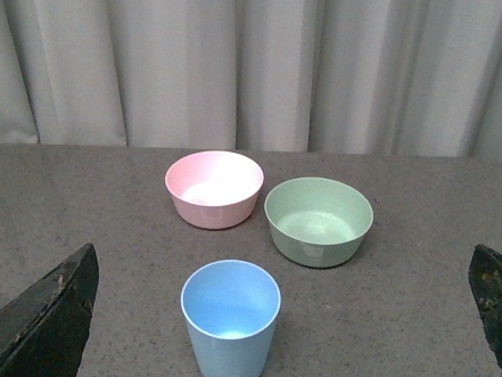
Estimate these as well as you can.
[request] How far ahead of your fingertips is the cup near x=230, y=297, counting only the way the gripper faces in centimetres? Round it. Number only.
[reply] 20
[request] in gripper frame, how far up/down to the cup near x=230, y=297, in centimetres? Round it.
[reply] 24 down
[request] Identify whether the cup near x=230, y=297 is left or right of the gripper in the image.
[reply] left
